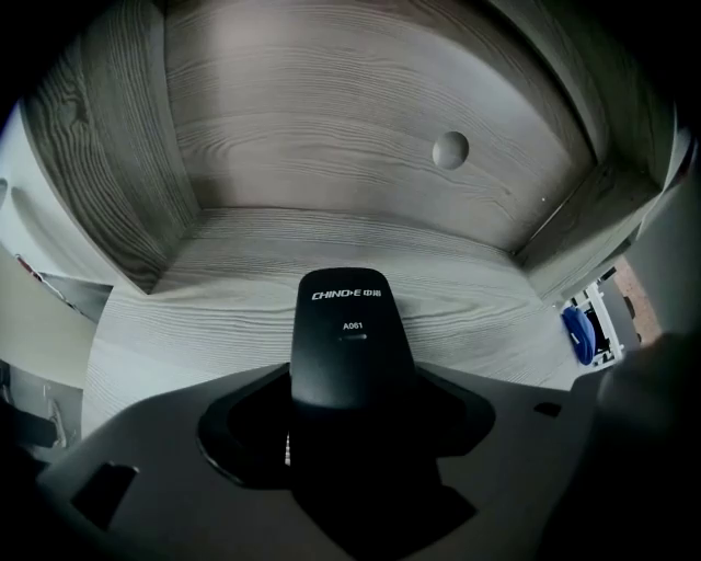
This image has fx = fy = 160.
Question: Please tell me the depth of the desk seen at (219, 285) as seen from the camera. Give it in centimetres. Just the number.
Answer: 11.6

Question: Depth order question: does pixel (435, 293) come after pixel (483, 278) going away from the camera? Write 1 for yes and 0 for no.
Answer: 0

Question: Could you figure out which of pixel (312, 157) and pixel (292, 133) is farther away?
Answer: pixel (312, 157)

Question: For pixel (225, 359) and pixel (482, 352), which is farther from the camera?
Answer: pixel (482, 352)

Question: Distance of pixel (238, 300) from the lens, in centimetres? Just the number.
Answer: 11.4

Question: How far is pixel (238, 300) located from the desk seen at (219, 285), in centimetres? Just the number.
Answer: 2.4

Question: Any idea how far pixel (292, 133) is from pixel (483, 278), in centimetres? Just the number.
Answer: 28.8

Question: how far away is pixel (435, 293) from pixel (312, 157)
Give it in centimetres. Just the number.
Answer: 18.9

